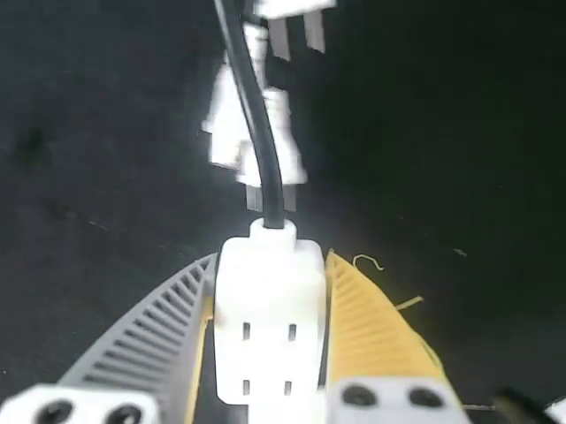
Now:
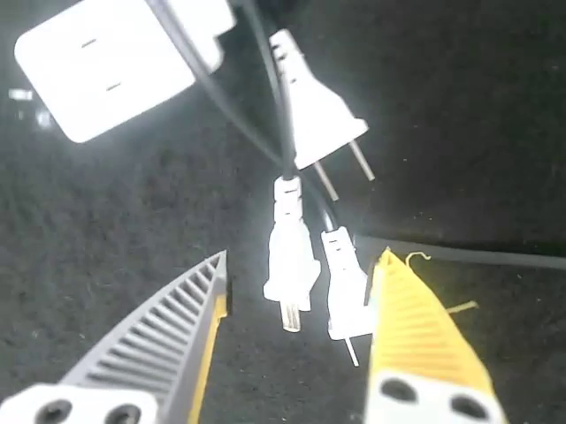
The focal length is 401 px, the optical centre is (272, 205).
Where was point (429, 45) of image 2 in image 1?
out of view
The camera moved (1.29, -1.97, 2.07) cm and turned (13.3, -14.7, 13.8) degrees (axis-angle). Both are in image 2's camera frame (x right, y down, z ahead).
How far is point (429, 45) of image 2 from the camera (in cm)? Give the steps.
Same point in image 1: out of view, so can't triangulate
Estimated depth ≈ 11.9 cm
